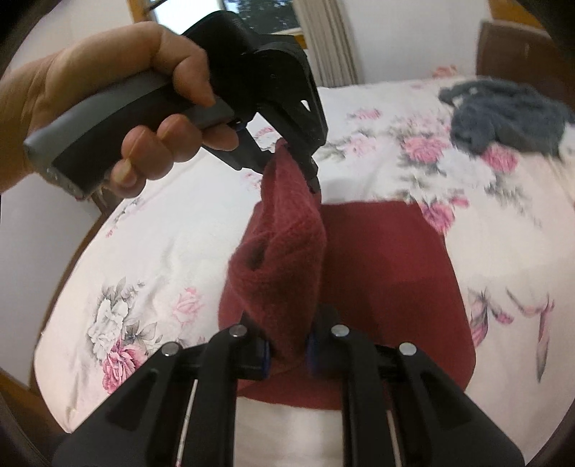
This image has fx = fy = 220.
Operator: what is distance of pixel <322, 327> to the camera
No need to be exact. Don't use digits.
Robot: Eight centimetres.
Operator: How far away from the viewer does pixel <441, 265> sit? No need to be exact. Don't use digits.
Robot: Twenty centimetres.
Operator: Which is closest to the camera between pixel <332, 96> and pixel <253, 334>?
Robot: Pixel <253, 334>.
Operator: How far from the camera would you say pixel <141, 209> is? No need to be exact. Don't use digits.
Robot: Fifty-three centimetres.
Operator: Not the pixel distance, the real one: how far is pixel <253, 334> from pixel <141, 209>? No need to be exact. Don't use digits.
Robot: Sixty-three centimetres.
